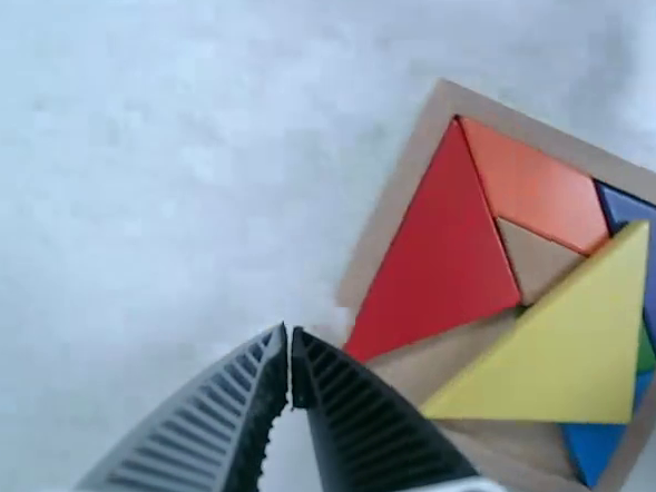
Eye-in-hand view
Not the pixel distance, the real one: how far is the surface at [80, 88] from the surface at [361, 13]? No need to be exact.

Approximately 106 mm.

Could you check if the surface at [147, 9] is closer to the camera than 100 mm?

no

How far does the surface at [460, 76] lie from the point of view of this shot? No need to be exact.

178 mm.

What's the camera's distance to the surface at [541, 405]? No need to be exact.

The surface at [541, 405] sits about 170 mm away.

